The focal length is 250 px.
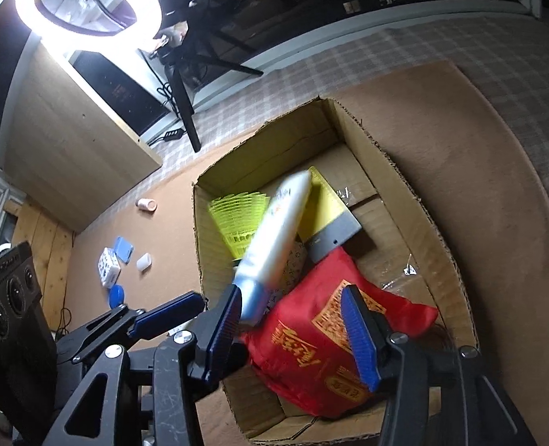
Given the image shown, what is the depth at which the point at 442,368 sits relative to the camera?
0.06m

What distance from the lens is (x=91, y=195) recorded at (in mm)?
531

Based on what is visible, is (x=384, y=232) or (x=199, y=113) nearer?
(x=384, y=232)

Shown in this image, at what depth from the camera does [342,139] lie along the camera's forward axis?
24.3 cm

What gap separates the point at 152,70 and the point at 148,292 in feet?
1.36

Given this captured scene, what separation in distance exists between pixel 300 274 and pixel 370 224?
0.07 meters

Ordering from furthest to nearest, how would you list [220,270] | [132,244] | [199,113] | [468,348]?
[199,113] > [132,244] > [220,270] > [468,348]

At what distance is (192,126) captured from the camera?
1.261 feet

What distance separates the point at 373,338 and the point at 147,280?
369 millimetres

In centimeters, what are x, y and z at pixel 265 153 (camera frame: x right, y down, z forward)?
(-1.0, -7.3, 25.0)

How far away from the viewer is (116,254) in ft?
1.45

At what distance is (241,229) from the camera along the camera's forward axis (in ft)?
0.76

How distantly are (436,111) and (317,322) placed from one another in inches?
9.89

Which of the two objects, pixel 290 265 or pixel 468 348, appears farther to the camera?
pixel 290 265

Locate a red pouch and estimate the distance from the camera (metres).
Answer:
(329, 349), 0.134 metres

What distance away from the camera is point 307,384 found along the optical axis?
13.9cm

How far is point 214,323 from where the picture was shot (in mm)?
88

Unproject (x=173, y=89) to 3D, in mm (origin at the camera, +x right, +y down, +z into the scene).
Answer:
(-171, -221, 339)
